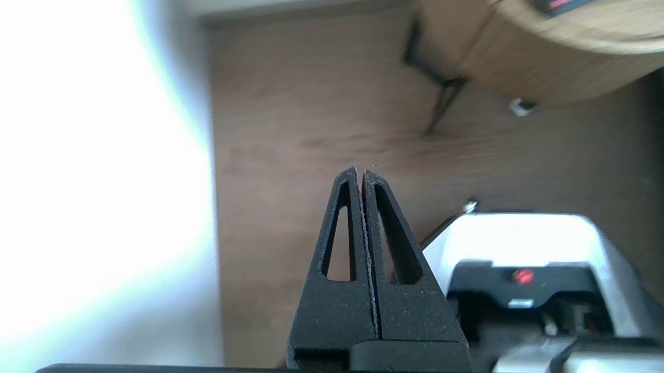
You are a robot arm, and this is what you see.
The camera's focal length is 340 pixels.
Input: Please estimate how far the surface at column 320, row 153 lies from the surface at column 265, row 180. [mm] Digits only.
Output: 186
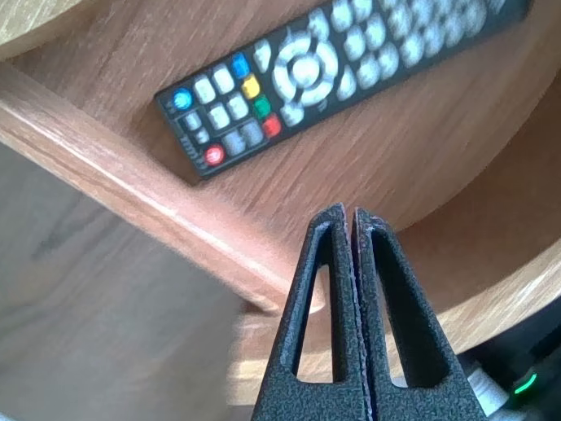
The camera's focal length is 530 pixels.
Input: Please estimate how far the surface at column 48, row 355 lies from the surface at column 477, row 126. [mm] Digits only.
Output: 854
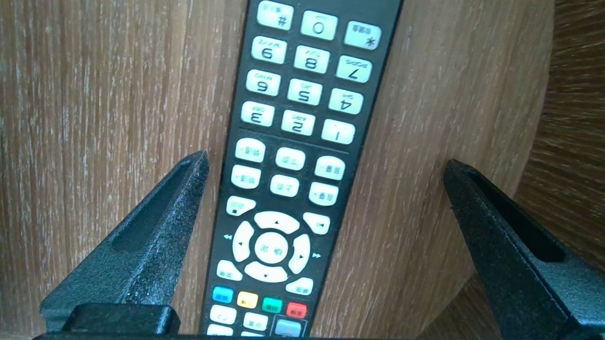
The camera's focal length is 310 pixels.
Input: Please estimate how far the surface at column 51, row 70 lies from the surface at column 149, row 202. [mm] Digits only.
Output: 88
